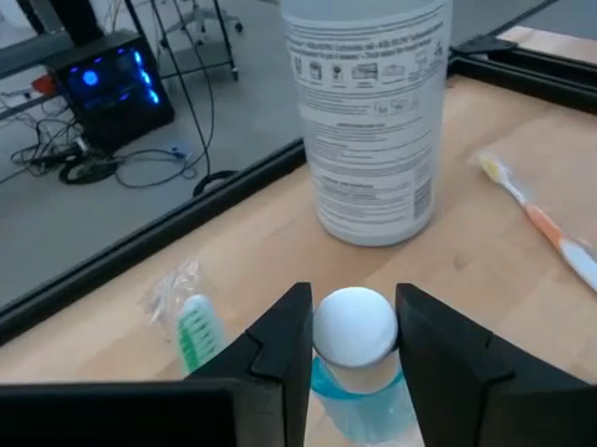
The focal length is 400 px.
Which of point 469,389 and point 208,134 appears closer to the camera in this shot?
point 469,389

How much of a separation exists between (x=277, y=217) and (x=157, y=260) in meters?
0.12

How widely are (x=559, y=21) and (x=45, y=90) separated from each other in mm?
3117

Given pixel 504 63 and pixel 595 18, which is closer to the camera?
pixel 504 63

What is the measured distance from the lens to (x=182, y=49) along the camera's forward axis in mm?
3087

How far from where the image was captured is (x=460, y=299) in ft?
0.94

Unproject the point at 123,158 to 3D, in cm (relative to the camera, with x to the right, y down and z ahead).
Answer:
(-93.8, -35.1, 221.0)

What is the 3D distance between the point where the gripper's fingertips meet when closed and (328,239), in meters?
0.24

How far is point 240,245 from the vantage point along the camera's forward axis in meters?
0.36

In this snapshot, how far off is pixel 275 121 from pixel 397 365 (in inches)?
86.82

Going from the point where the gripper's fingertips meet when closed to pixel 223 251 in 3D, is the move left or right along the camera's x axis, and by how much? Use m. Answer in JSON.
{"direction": "left", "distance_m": 0.082}

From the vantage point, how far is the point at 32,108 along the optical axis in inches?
98.79

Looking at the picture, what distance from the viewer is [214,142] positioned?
2.17 metres

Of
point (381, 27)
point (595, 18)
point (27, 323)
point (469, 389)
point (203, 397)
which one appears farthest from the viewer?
point (595, 18)

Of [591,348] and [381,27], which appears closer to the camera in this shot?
[381,27]

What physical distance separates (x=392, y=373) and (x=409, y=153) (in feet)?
0.65

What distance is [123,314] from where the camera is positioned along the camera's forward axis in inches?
13.01

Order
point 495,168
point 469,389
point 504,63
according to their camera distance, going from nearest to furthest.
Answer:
point 469,389
point 495,168
point 504,63

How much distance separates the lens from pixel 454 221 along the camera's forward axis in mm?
341

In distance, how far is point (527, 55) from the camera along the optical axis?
19.35 inches

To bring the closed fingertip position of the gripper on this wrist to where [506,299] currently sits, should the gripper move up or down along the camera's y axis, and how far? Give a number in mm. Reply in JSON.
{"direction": "down", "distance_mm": 35}

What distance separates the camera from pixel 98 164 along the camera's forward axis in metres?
2.16

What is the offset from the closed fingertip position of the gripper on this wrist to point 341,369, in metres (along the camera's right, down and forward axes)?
(-0.005, 0.014, -0.015)

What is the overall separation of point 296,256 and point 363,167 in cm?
10.4

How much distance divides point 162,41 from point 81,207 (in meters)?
1.69

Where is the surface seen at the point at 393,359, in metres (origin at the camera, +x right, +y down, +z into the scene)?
(0.023, 0.033, 0.096)

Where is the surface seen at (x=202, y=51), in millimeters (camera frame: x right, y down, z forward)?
(-697, -1253, 2965)
